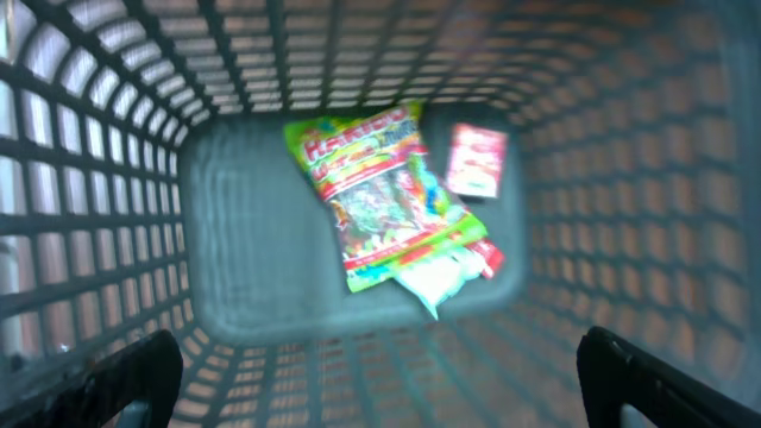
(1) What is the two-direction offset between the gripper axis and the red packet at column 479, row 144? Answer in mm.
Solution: 104 mm right, 42 mm down
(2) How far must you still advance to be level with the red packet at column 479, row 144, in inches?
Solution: 13.1 in
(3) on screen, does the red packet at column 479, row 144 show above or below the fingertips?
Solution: above
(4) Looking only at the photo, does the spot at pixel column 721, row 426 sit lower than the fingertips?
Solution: yes
